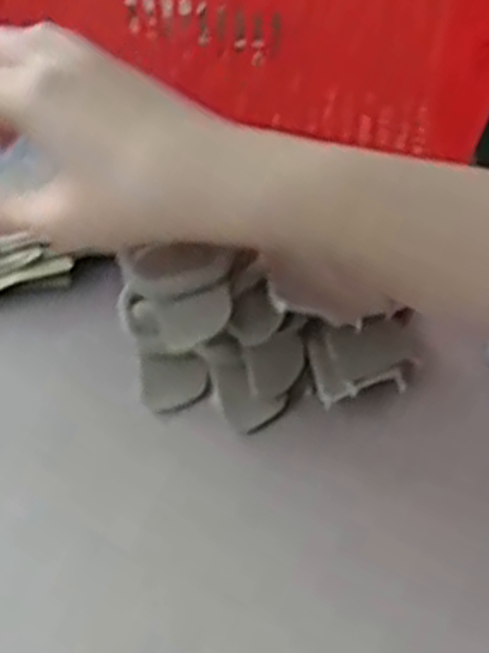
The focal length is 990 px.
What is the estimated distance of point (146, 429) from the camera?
1.454 feet

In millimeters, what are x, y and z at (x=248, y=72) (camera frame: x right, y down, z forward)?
(2, -140, 544)

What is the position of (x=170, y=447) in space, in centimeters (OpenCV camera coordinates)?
(-3.3, 5.3, 43.6)

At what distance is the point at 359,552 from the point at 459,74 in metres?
0.25

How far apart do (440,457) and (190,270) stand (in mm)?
139

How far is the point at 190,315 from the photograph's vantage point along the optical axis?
16.16 inches

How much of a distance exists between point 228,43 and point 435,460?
0.818ft

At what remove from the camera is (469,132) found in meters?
0.55

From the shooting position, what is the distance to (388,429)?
445mm

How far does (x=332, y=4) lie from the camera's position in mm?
486

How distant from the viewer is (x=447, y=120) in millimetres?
540

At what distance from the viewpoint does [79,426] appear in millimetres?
438

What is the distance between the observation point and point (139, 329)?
45.2 centimetres

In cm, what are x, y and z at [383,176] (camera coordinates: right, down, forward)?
(5.3, -5.7, 37.9)

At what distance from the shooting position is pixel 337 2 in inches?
19.04
